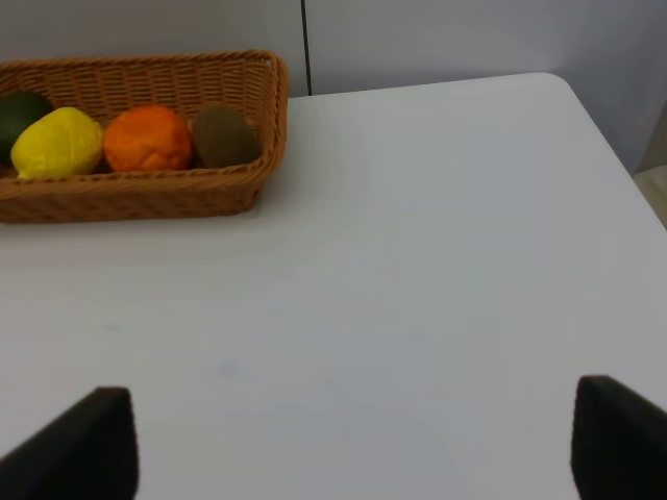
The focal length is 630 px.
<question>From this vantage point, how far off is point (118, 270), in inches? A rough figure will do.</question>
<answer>20 in</answer>
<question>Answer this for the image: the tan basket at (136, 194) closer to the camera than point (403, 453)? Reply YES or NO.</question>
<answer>NO</answer>
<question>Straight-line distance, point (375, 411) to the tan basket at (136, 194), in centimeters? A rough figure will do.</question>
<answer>26 cm</answer>
